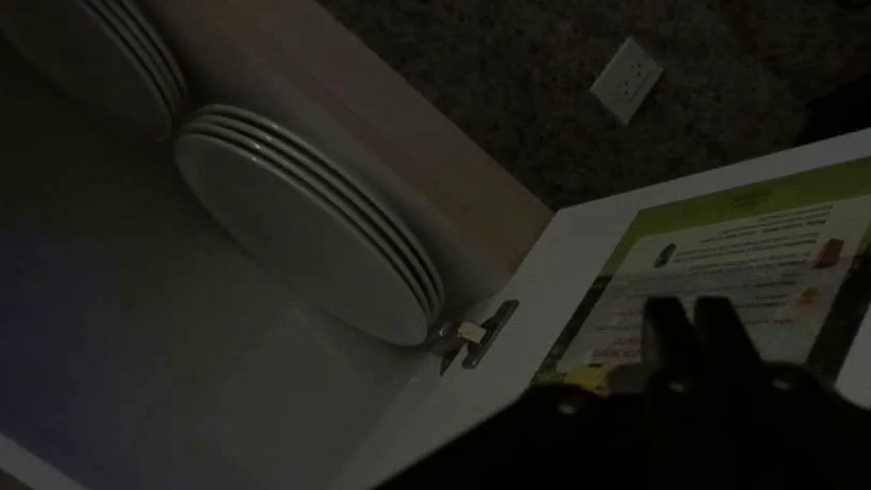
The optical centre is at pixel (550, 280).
- Please provide the camera-relative position of the wall outlet as an (x, y, z) triple in centimeters, using the convention x forward, y left, z up.
= 105.7, -10.6, 26.6
